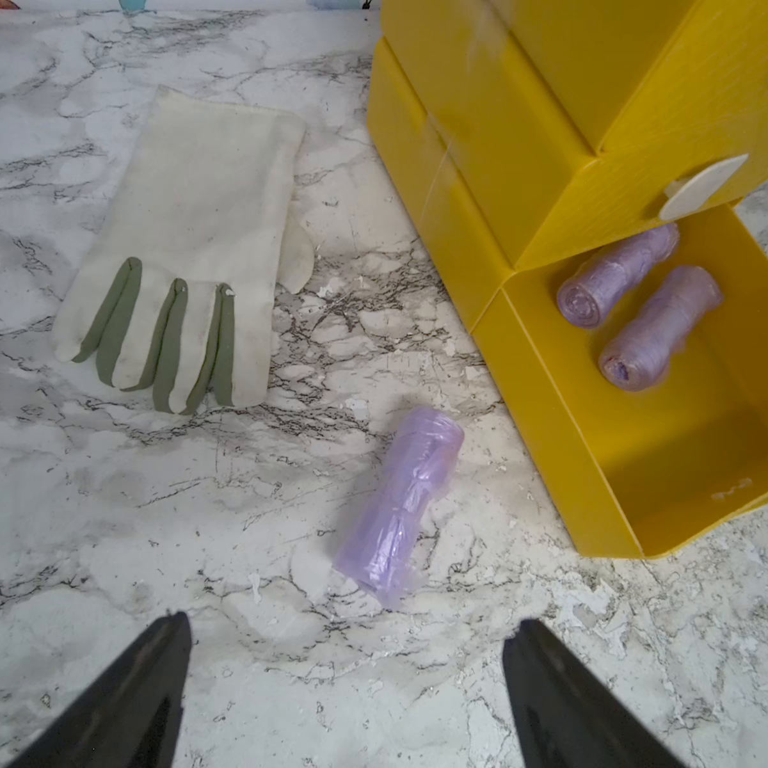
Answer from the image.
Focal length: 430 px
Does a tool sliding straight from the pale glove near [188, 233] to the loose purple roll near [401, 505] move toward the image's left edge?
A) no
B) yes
A) no

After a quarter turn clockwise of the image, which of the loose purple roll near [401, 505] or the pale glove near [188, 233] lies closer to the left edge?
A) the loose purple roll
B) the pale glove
A) the loose purple roll

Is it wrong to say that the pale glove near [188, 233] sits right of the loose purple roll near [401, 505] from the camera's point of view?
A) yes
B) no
A) yes

